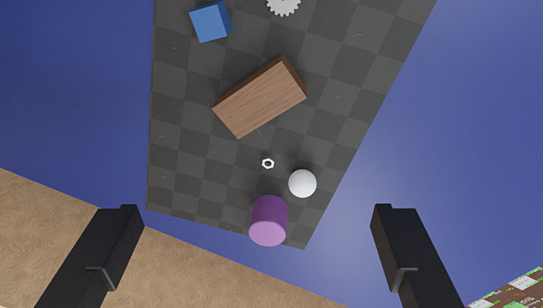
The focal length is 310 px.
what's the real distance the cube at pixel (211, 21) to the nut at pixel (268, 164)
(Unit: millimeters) 207 mm
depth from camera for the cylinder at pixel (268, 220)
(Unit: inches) 17.1 in
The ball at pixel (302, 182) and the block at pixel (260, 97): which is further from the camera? The ball
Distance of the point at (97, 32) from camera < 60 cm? Yes
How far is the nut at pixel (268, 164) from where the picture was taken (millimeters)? 444 mm
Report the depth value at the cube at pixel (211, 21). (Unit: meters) 0.314 m
